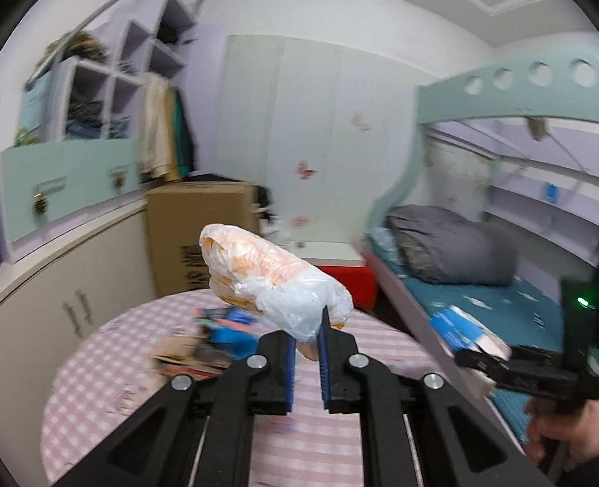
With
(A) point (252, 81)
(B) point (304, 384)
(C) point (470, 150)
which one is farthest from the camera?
(C) point (470, 150)

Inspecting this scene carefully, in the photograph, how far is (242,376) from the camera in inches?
2.60

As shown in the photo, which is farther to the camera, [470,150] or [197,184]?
[470,150]

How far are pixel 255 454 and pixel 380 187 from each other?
5.569 ft

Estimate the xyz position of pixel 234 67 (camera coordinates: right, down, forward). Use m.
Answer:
(-0.431, -1.169, 1.266)

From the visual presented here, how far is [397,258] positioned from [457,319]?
1.234 metres

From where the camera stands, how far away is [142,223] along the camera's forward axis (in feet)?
2.859

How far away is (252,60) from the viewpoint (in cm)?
126.4

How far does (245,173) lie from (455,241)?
1342 millimetres

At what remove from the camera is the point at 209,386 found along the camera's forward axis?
65mm

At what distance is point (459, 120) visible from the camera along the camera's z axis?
102.0cm

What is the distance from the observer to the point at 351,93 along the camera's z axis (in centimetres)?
139.4

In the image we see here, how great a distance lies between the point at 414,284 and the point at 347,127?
3.524ft

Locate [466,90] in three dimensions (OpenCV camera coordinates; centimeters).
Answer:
(88.8, -84.2, 89.0)

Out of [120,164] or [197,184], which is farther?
[197,184]

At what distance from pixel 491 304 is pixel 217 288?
1387 millimetres

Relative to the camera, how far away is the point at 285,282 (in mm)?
120

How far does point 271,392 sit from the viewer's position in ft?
0.208

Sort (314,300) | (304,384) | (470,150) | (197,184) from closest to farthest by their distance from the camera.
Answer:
(314,300)
(304,384)
(197,184)
(470,150)

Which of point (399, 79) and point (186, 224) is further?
point (399, 79)

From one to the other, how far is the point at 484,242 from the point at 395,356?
1.245 meters

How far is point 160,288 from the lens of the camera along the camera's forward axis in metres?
0.995

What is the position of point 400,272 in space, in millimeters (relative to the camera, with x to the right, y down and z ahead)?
(562, 160, 1270)
